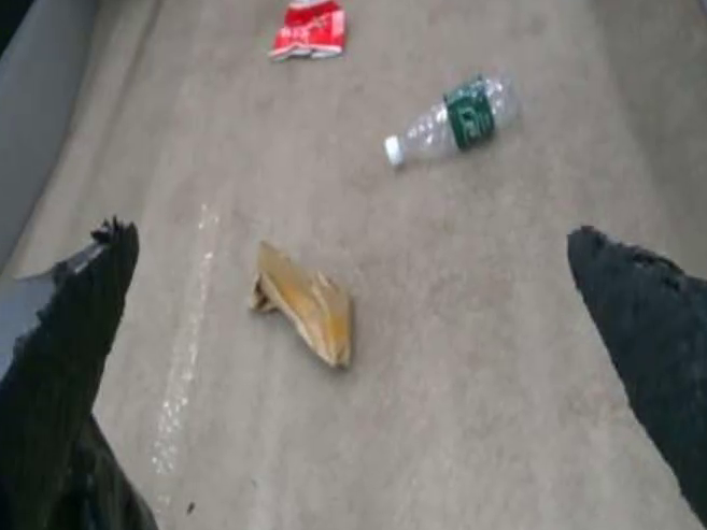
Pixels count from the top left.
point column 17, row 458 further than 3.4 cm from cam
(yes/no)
Yes
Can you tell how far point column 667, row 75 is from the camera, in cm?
~67.7 cm
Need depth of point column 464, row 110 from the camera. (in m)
~0.693 m
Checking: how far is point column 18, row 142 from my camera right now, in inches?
~41.4 in
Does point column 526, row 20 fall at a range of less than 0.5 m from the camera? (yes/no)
No
